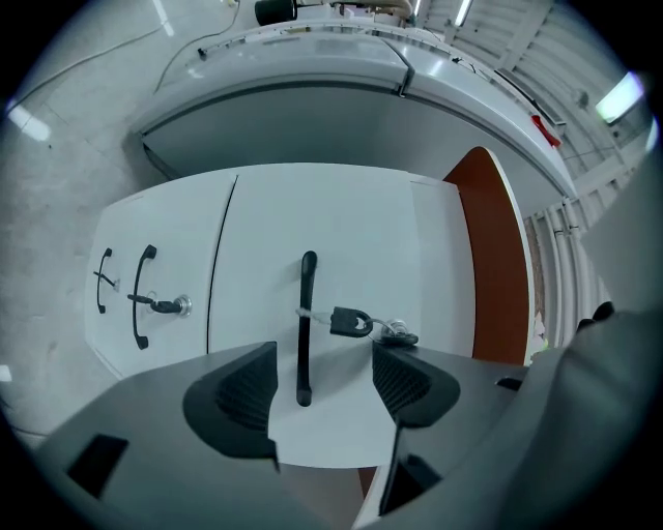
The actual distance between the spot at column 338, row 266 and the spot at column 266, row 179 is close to 11.6cm.
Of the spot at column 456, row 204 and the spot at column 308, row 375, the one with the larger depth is the spot at column 456, row 204.
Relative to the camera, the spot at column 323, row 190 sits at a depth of 14.4cm.
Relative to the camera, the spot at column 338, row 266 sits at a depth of 12.8cm.
